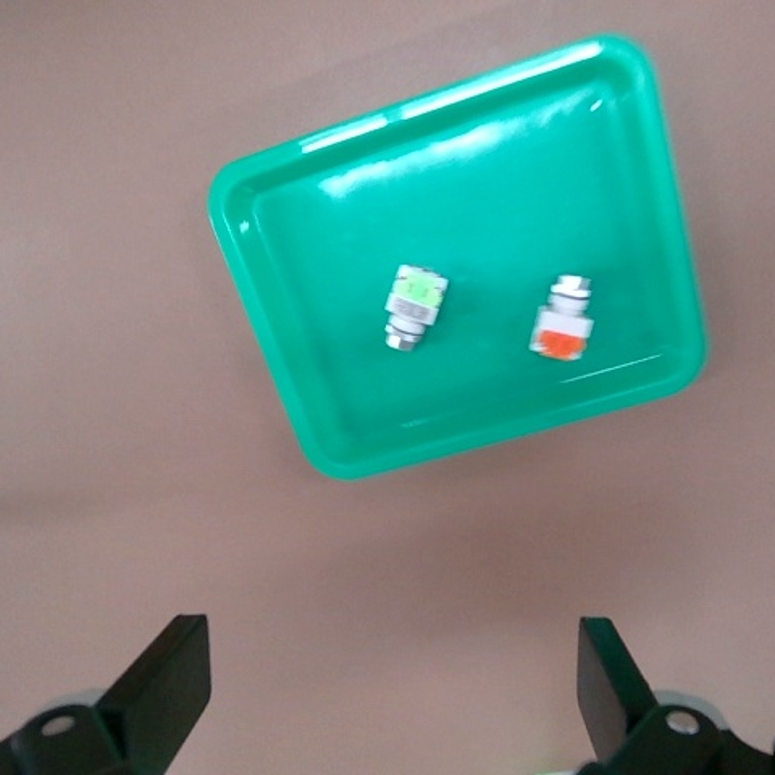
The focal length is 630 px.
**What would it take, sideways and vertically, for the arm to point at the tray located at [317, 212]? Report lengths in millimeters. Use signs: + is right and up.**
[-83, 175]

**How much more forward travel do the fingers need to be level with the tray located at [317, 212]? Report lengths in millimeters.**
337

